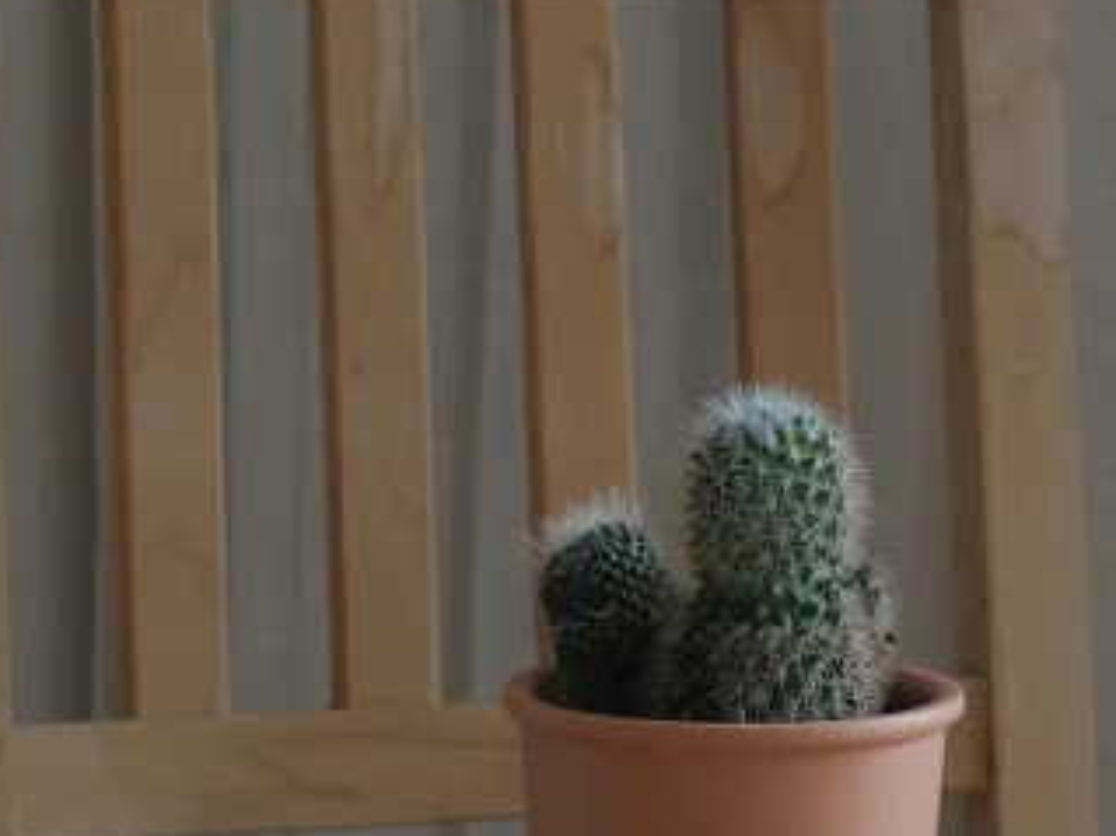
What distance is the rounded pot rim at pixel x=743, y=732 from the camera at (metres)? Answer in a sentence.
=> The scene depth at the rounded pot rim at pixel x=743, y=732 is 1.33 m.
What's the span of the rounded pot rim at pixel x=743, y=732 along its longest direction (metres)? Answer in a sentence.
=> Measured along its longest side, the rounded pot rim at pixel x=743, y=732 is about 0.11 m.
